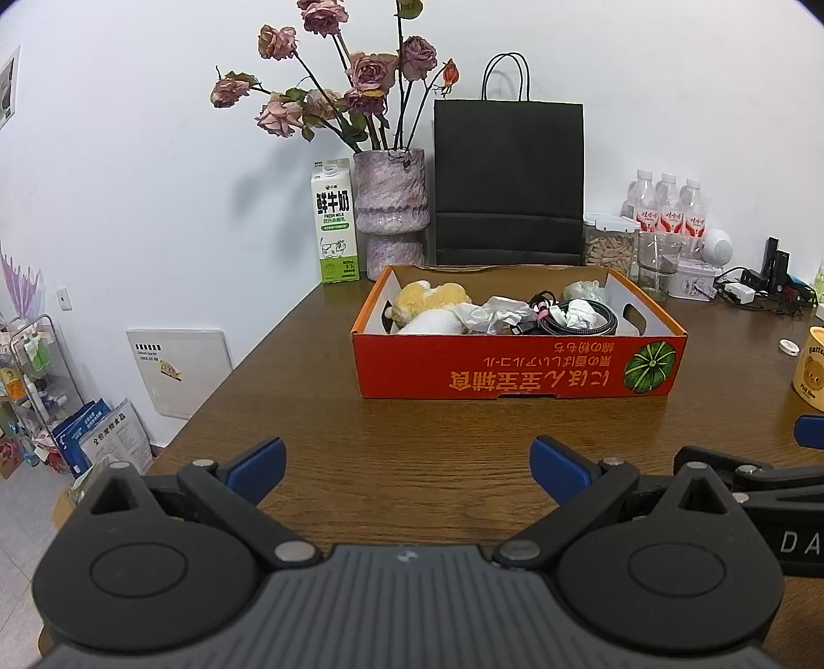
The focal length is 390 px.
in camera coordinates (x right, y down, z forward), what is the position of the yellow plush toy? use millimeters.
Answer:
(12, -56, 441)
